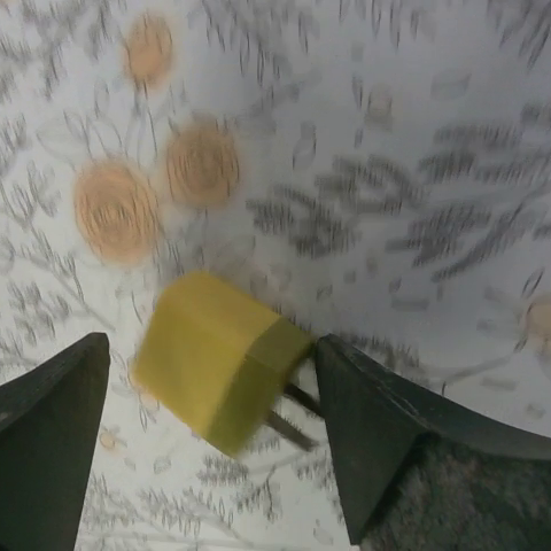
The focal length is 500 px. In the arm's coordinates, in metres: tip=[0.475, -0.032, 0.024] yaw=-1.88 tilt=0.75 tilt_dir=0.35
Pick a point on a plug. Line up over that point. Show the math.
Plug: pixel (217, 356)
Going straight down, the gripper lands at: (212, 342)
Gap right in the image ≈ 0.006 m
Gap up in the image ≈ 0.000 m
Image right, in the arm's axes = (cos(yaw), sin(yaw)) = (cos(-1.88), sin(-1.88)) = (-0.304, -0.953)
Image up, in the arm's axes = (-sin(yaw), cos(yaw)) = (0.953, -0.304)
Move = gap right × image right + gap up × image up = 0.006 × (-0.304, -0.953) + 0.000 × (0.953, -0.304) = (-0.002, -0.006) m
Target = tip + move = (0.475, -0.032) + (-0.002, -0.006) = (0.473, -0.038) m
Distance to move = √((-0.002)² + (-0.006)²) = 0.006 m
Lined up already (within 0.02 m)? 0.006 < 0.02, so yes
